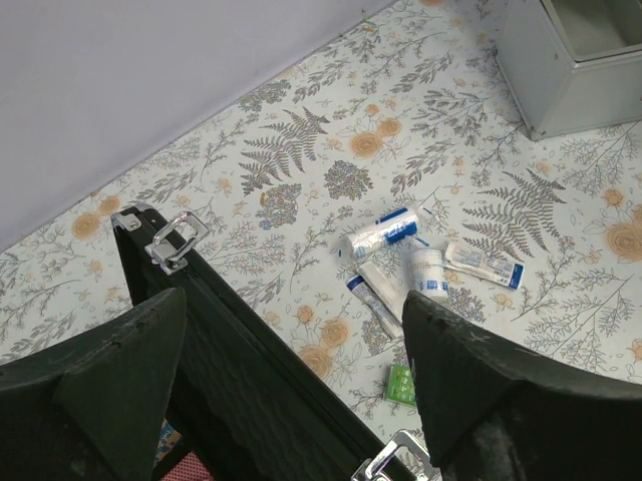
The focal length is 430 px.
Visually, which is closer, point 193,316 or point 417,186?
point 193,316

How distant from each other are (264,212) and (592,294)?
0.375 m

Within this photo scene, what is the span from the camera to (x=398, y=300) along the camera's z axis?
0.466m

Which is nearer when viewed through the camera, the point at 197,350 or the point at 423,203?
the point at 197,350

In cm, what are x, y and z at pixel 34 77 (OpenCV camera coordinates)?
(-30.3, -17.2, 43.7)

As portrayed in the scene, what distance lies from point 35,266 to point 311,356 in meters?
0.382

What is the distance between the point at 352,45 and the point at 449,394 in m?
0.636

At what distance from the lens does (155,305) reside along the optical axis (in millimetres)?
120

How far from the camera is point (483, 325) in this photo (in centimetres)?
45.9

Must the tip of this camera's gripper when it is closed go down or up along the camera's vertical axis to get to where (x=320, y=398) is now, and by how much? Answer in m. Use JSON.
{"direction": "down", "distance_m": 0.065}

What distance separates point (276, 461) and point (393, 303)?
0.663 feet

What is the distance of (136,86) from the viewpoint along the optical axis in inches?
20.46

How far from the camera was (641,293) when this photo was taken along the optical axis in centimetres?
45.9

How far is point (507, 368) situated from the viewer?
82 millimetres

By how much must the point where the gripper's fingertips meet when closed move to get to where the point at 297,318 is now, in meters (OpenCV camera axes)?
(-0.016, 0.066, 0.331)

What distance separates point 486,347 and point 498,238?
43.6 centimetres

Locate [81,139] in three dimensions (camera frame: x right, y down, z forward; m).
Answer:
(-0.301, -0.127, 0.524)

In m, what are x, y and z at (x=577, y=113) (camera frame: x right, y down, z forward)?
(0.294, -0.146, 0.511)

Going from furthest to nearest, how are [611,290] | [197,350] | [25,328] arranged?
[25,328] > [611,290] > [197,350]

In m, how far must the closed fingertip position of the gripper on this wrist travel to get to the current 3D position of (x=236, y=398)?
0.214

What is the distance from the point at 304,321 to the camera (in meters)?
0.478

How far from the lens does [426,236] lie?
507 mm

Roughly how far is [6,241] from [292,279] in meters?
0.397

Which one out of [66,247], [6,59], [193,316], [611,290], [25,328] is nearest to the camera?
[193,316]

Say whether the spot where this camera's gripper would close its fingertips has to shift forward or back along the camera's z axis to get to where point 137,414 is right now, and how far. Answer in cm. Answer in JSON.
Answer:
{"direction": "back", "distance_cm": 4.7}

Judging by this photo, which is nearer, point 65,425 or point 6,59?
point 65,425

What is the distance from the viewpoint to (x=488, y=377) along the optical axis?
8.3cm
